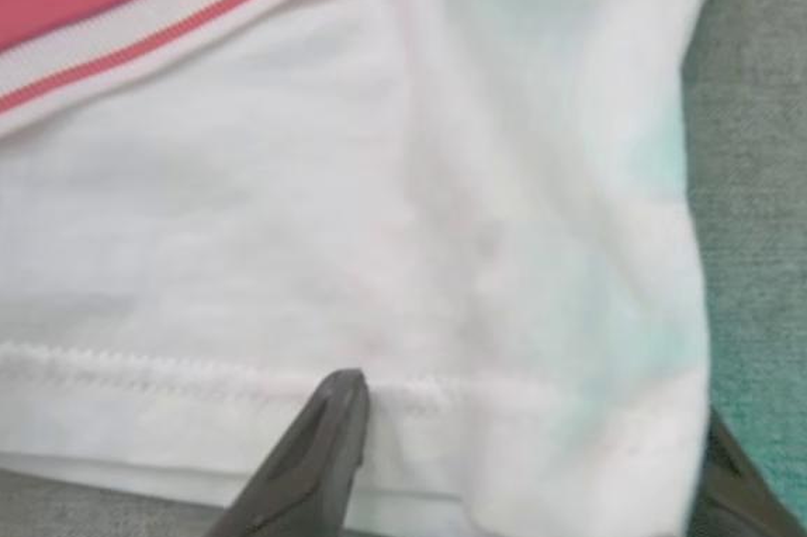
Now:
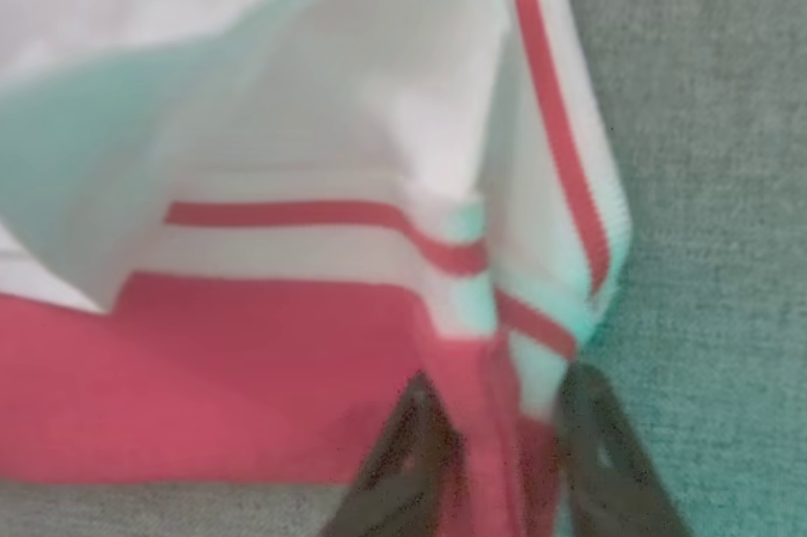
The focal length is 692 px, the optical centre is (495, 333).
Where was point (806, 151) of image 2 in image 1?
out of view
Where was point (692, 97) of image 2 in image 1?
out of view
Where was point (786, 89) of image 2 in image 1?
out of view
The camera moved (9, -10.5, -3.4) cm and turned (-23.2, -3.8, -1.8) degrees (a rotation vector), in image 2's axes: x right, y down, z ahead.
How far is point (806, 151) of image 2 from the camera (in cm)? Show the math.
In image 1: out of view, so can't triangulate
Estimated depth ≈ 10.6 cm
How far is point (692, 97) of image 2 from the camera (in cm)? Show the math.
In image 1: out of view, so can't triangulate
Estimated depth ≈ 10.9 cm
